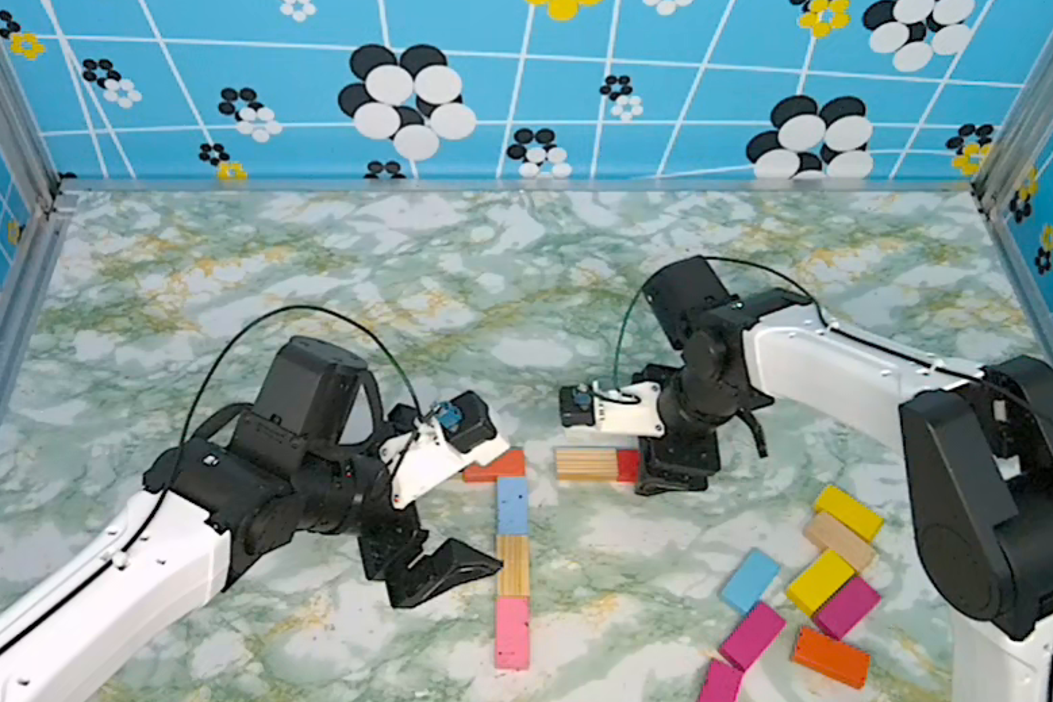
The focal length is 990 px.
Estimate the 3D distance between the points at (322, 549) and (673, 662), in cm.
33.2
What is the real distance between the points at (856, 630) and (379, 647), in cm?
42.2
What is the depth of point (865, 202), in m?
1.22
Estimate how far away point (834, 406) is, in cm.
66.1
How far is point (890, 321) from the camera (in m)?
1.10
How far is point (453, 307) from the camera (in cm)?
111.6
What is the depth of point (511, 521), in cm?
93.7
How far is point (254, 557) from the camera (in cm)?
61.0
